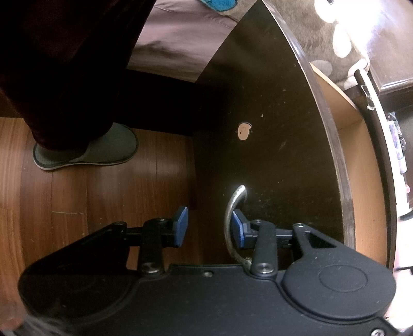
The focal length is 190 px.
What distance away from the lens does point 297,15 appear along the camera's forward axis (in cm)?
21.7

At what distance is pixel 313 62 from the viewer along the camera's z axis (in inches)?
12.28

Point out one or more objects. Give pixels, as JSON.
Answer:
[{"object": "curved metal handle", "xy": [227, 221]}, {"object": "grey slipper", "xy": [88, 152]}, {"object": "wooden floor", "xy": [77, 201]}]

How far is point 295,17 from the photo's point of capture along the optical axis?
8.73 inches
